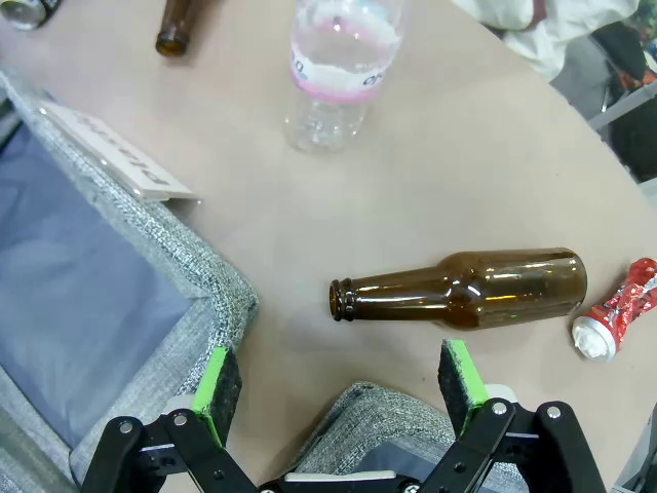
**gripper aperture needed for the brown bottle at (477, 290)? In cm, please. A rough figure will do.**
Looks like 5 centimetres.

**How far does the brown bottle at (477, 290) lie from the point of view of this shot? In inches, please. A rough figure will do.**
About 9 inches from the camera.

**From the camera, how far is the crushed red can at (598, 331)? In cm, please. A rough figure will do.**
The depth is 25 centimetres.

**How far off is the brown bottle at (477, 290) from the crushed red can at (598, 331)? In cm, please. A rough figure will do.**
About 13 centimetres, straight-line.

